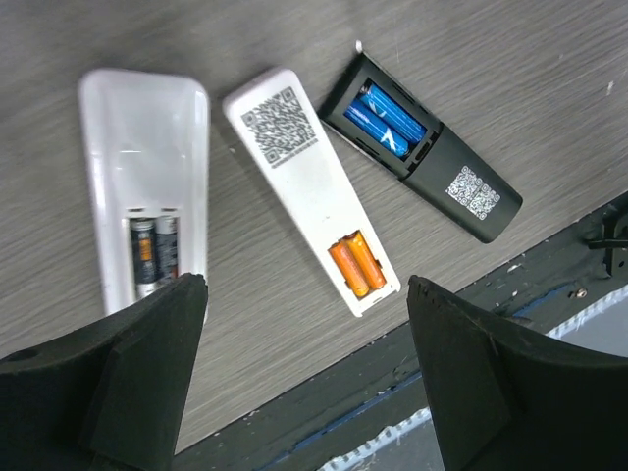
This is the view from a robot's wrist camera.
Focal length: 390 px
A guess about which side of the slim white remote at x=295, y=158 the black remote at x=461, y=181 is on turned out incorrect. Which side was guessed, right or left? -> Left.
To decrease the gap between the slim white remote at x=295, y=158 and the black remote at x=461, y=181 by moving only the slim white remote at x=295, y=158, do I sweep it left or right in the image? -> Right.
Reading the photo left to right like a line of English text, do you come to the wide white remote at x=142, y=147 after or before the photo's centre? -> Before.
